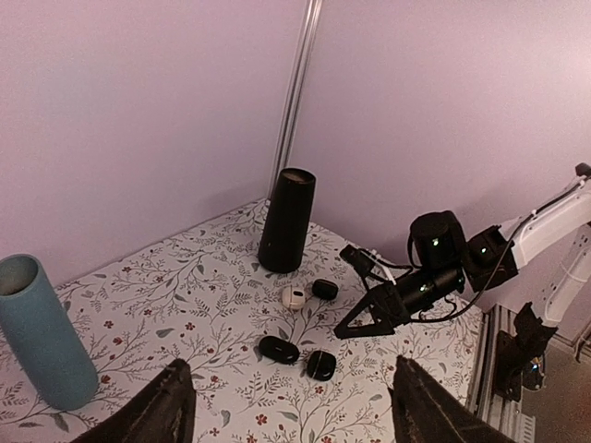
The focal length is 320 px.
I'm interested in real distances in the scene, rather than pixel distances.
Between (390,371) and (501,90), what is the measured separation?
63.3 centimetres

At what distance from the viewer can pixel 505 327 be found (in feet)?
2.053

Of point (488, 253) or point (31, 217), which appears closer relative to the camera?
point (488, 253)

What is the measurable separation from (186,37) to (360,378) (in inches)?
26.71

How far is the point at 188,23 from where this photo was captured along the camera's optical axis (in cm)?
48.8

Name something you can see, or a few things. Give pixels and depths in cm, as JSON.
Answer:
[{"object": "cream case", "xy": [294, 295], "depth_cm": 58.3}]

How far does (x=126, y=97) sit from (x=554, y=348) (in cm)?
109.6

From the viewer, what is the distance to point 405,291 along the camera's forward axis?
1.339ft

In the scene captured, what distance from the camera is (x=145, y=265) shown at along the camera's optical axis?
23.33 inches

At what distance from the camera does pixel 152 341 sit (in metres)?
0.445

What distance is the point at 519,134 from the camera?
1.862 feet

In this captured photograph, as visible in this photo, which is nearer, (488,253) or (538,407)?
(488,253)

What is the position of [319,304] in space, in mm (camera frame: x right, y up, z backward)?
(53, -173, -609)

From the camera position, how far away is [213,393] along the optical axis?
1.296 ft

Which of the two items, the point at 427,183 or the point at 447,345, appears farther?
the point at 427,183

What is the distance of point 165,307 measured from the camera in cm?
51.5

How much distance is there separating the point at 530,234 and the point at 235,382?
46.9 centimetres

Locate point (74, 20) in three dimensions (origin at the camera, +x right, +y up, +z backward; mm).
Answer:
(-318, 286, -320)
